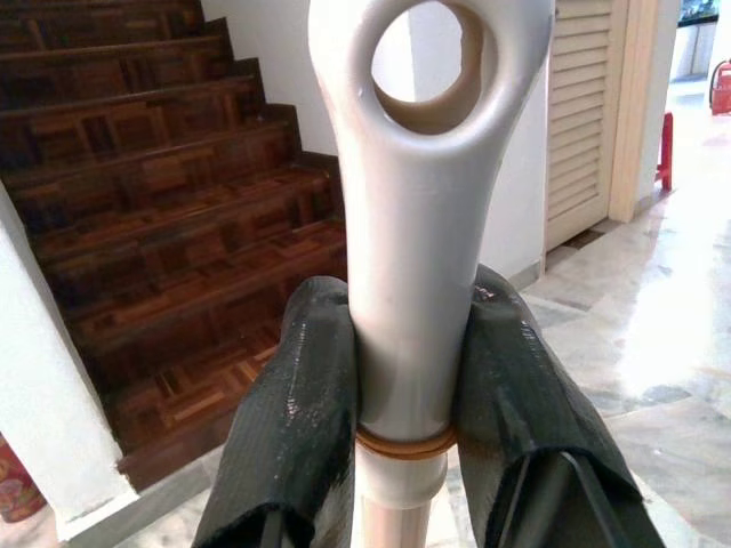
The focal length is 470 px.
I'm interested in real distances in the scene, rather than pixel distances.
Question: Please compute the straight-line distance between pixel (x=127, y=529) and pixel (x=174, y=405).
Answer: roughly 25.0 centimeters

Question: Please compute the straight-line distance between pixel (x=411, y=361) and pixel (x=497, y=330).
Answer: roughly 1.6 centimeters

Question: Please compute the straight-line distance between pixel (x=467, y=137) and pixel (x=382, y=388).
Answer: roughly 4.3 centimeters

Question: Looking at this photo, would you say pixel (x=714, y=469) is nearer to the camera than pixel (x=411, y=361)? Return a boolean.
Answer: false

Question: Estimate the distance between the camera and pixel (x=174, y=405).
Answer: roughly 104.3 centimeters

